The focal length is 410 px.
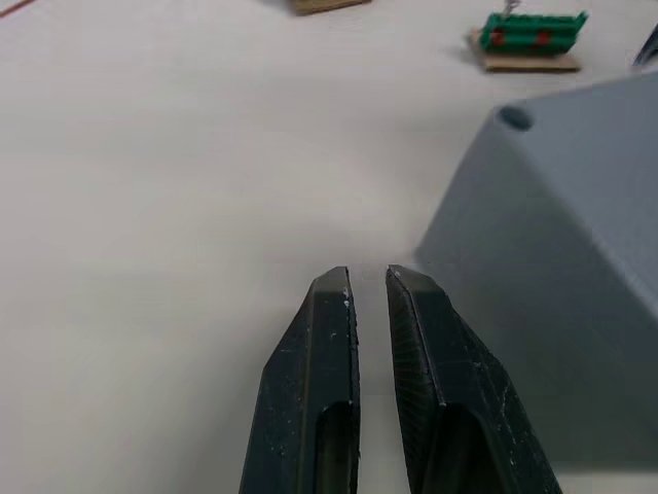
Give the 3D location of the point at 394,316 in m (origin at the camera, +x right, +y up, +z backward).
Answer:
(0.014, -0.015, -0.086)

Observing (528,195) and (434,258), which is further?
(434,258)

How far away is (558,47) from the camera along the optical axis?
194 mm

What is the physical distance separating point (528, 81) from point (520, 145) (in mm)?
148

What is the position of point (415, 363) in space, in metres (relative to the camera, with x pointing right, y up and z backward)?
(0.014, -0.020, -0.067)

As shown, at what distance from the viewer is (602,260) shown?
0.216 ft

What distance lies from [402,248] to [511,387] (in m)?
0.071

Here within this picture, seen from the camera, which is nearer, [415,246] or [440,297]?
[440,297]

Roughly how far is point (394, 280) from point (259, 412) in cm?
4.0

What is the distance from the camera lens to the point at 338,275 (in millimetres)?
92

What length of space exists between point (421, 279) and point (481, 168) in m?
0.026

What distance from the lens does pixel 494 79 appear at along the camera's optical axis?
7.70 inches

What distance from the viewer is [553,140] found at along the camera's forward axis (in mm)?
78

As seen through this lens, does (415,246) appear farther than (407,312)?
Yes

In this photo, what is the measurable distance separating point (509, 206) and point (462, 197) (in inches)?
0.53

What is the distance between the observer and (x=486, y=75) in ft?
0.645

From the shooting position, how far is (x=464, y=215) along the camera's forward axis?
93mm

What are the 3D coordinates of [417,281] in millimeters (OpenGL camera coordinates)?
(18, -7, -83)

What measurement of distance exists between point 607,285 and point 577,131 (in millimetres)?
34

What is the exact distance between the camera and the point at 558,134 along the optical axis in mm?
80

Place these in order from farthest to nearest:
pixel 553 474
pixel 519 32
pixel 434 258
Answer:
1. pixel 519 32
2. pixel 434 258
3. pixel 553 474

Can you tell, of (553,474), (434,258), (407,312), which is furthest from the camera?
(434,258)

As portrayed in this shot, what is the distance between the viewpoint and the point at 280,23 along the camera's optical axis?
0.198m
